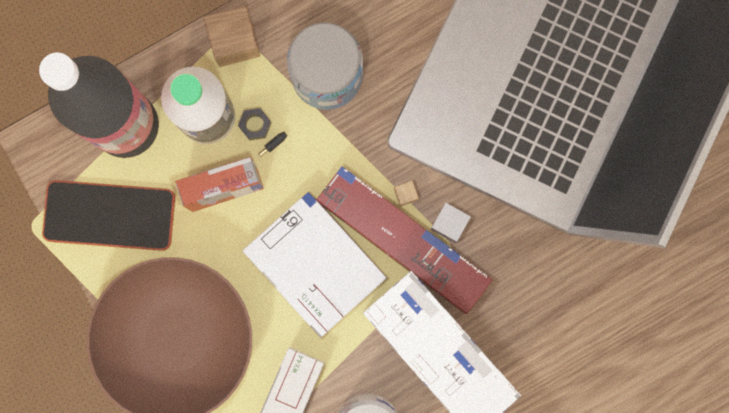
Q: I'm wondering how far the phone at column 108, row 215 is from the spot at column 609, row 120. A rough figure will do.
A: 2 feet
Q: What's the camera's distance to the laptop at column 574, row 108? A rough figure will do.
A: 4 feet
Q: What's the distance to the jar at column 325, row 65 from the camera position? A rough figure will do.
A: 4 feet
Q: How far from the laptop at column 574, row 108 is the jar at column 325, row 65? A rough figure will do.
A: 1 foot
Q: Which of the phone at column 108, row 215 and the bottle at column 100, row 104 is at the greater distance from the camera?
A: the phone
